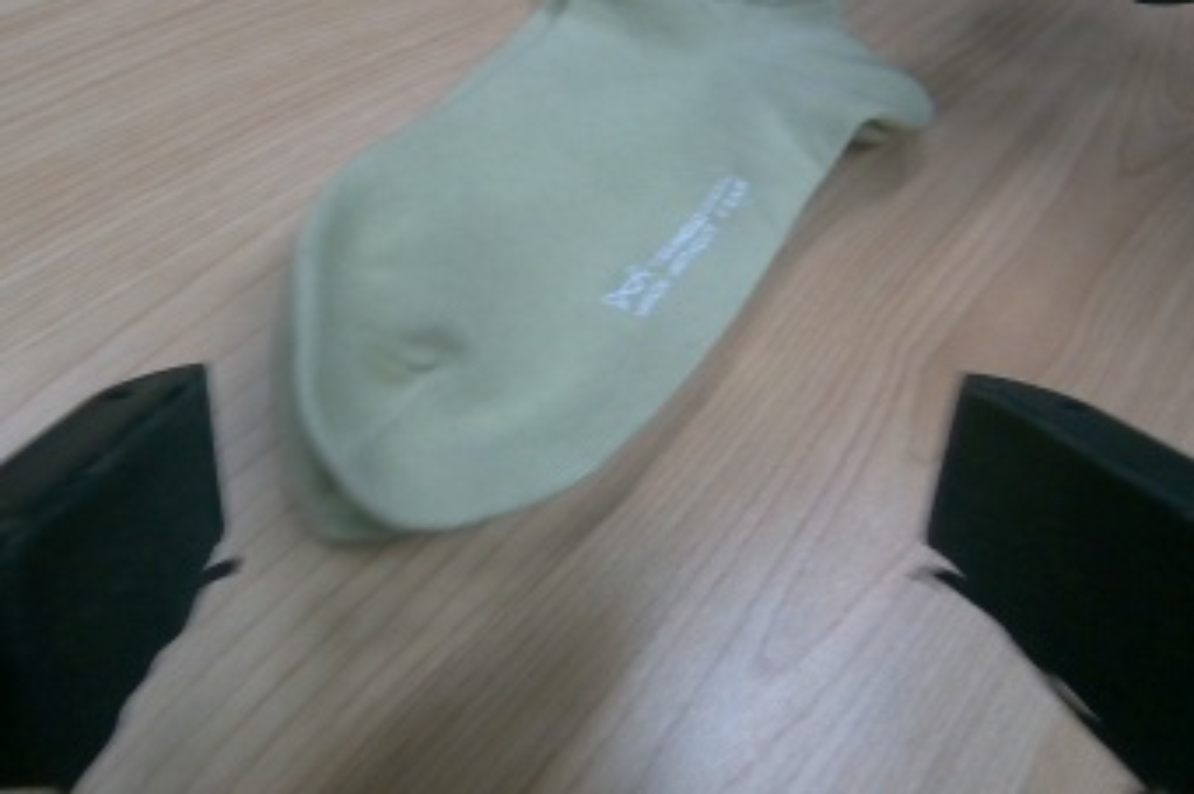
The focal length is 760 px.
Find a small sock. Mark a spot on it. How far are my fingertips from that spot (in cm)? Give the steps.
Where the fingertips would meet: at (569, 425), depth ≈ 11.4 cm
Small sock: at (537, 243), depth ≈ 16.2 cm
Ahead = object depth - fingertip depth = 16.2 - 11.4 = 4.8 cm
Right of the fingertips ≈ -0.3 cm
Down from the fingertips ≈ -3.6 cm
Distance = sqrt(ahead^2 + right^2 + down^2) = sqrt(4.8^2 + (-0.3)^2 + (-3.6)^2) = 6.0 cm
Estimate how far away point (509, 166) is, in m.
0.170
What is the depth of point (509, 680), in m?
0.126
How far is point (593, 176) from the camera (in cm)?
17.4
